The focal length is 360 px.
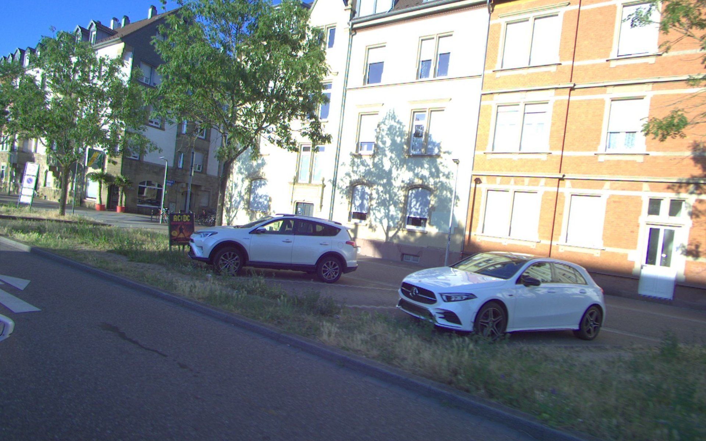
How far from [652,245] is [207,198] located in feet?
132

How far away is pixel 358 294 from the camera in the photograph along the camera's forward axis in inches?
346

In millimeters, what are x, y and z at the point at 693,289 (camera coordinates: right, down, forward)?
(11656, 1958, 12470)

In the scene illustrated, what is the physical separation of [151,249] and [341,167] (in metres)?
11.2

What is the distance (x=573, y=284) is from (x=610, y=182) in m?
9.40

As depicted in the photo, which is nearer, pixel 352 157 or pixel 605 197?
pixel 605 197

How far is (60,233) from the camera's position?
38.1ft

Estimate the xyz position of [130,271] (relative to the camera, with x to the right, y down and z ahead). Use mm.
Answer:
(-4575, 803, 7417)

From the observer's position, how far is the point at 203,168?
3979 cm

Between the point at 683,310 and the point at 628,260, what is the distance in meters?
2.16

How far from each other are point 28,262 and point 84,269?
1519mm

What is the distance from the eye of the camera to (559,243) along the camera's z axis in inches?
572

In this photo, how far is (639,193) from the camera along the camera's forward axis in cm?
1330

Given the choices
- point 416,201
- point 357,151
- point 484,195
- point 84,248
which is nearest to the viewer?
point 84,248

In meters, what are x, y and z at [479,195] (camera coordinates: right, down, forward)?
(5.54, -1.50, 16.09)

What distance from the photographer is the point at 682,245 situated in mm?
12681

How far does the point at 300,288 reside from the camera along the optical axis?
8.65 metres

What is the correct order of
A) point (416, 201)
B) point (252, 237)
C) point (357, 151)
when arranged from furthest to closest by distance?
1. point (357, 151)
2. point (416, 201)
3. point (252, 237)

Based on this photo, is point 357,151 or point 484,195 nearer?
point 484,195

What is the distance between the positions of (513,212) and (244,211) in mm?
16326

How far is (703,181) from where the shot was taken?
486 inches

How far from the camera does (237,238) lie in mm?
8854

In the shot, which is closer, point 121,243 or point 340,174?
point 121,243
